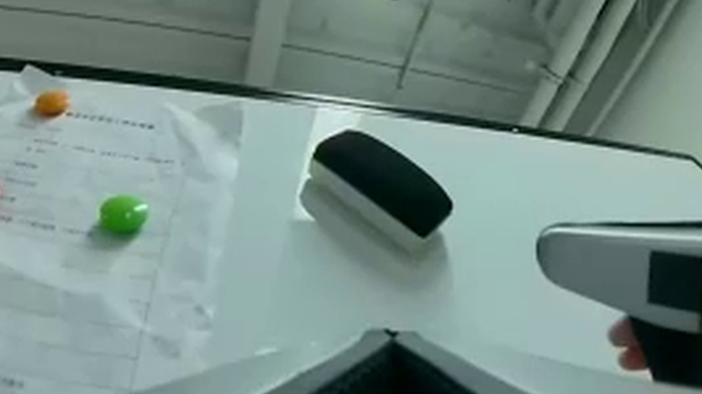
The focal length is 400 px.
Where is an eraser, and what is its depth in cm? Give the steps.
Position in the image: (372, 177)
Edge pixels: (321, 141), (437, 228)
Apparent size = √((437 − 321)² + (228 − 141)²) = 145 px
Real size ≈ 11.0 cm
Distance = focal length × real size ÷ apparent size = 400 × 11.0 ÷ 145 = 30.3 cm
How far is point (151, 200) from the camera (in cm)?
24.1
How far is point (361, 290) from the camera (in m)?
0.24
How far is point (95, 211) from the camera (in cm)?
21.8
